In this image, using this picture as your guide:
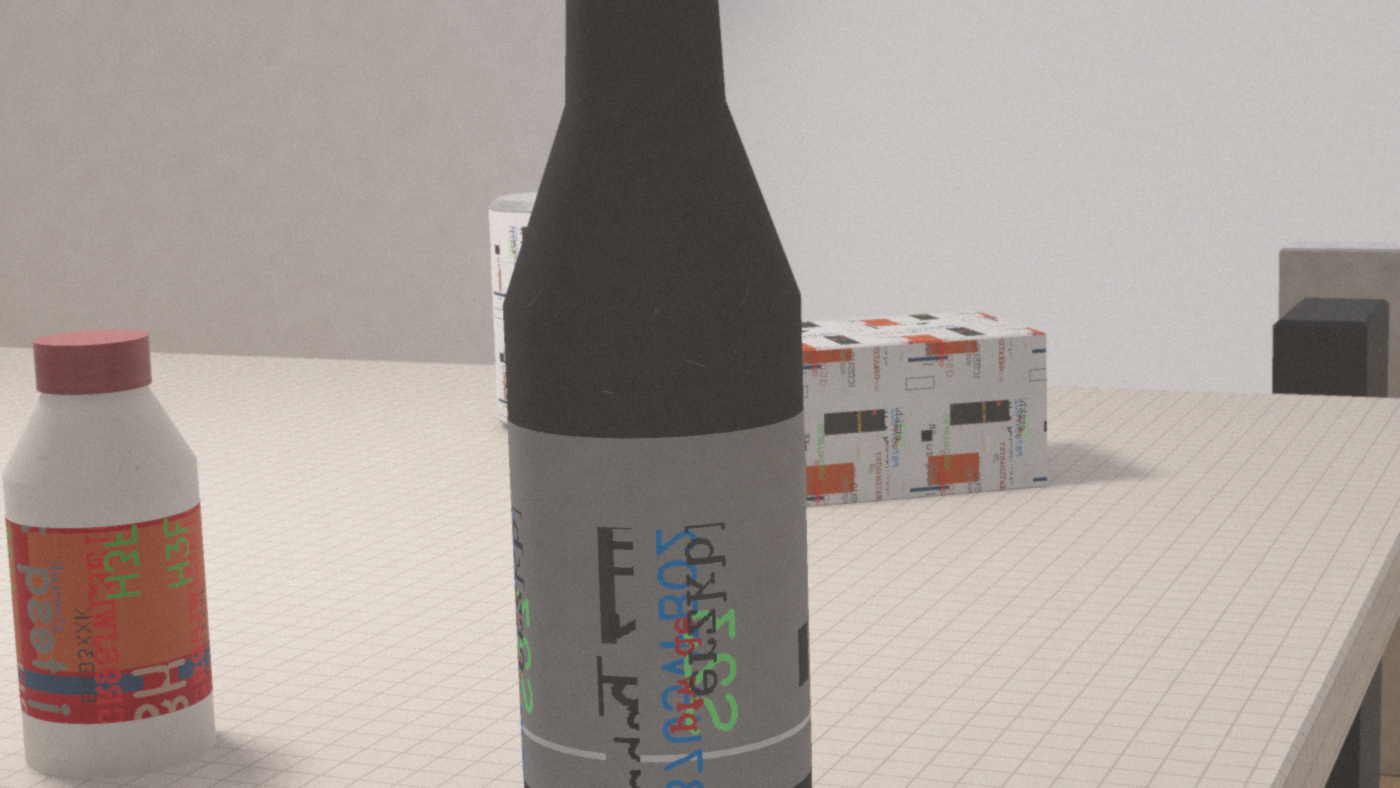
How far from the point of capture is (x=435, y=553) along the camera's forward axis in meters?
0.843

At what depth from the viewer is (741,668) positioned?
44.6cm

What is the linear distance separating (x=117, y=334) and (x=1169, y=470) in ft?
1.613

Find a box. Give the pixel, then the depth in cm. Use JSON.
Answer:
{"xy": [922, 407], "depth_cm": 90.7}

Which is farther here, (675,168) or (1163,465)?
(1163,465)

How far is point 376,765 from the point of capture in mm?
605

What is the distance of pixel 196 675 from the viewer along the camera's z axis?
0.614 metres

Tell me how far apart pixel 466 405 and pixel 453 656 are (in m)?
0.464

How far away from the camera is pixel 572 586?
1.455 ft

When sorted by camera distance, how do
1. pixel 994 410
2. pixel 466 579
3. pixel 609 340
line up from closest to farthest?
pixel 609 340, pixel 466 579, pixel 994 410

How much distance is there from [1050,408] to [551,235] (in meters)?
0.693

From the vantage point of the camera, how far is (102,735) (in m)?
0.599

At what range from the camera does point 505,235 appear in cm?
106.2

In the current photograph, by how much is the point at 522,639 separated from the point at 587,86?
4.39 inches

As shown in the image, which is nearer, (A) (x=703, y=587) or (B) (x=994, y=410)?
(A) (x=703, y=587)

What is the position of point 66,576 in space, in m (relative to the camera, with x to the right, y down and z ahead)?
(-0.164, 0.047, 0.592)

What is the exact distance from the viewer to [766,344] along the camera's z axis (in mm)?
440

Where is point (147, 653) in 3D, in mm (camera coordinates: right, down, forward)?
(-145, 68, 600)
